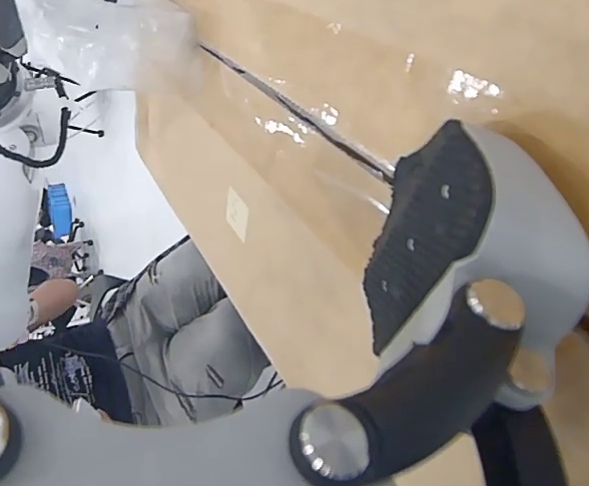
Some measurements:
Measured from the camera, the point at (337, 10) is 128mm away.
Seen from the camera, the point at (548, 339) lies at a depth of 87mm.
From the lens, the point at (144, 364) is about 1089mm away.
From the camera, the point at (338, 25) is more distant than the point at (62, 419) by 68mm.
From the viewpoint of this photo, the point at (515, 278) is 83mm away.
Looking through the camera, the point at (19, 37) is about 259mm away.
